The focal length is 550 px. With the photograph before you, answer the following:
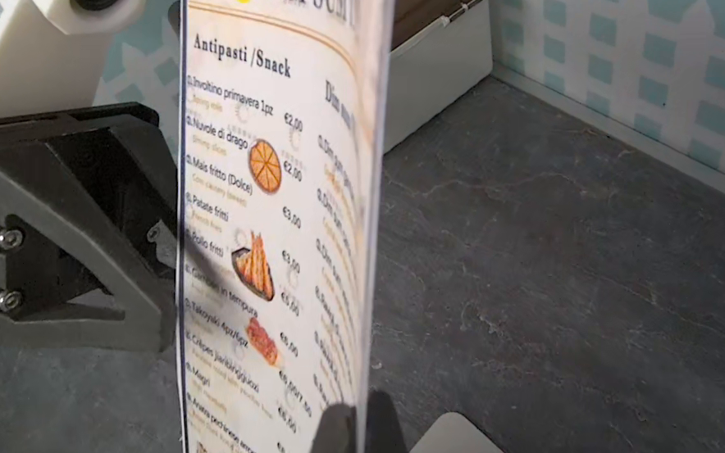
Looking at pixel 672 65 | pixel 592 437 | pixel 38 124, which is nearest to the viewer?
pixel 38 124

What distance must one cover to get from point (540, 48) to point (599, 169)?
0.164 meters

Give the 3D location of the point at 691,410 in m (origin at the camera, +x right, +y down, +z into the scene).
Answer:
(0.247, 0.125, 0.445)

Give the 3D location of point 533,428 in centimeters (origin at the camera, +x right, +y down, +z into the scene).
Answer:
(13.5, 14.4, 46.7)

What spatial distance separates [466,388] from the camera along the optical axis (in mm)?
497

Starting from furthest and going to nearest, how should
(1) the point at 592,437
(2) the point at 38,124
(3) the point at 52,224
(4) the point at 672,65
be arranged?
1. (4) the point at 672,65
2. (1) the point at 592,437
3. (2) the point at 38,124
4. (3) the point at 52,224

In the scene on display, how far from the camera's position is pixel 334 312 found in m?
0.112

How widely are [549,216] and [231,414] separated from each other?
0.462 metres

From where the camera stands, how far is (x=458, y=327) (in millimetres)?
527

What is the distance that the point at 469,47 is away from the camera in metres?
0.630

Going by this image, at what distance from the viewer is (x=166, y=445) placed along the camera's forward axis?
53.9cm

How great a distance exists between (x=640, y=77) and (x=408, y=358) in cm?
35.8

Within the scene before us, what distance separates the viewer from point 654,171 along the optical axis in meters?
0.560

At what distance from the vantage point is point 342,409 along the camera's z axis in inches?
3.71

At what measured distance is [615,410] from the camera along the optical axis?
458 millimetres

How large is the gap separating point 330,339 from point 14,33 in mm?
145

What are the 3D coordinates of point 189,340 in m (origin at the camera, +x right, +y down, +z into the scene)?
(-0.051, 0.030, 0.170)

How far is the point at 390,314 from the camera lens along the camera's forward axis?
552 mm

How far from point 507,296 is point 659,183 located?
19.0cm

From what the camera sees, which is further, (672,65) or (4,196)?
(672,65)

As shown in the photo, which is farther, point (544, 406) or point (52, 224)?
point (544, 406)

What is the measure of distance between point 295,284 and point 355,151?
45 mm

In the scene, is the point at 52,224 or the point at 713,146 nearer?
the point at 52,224
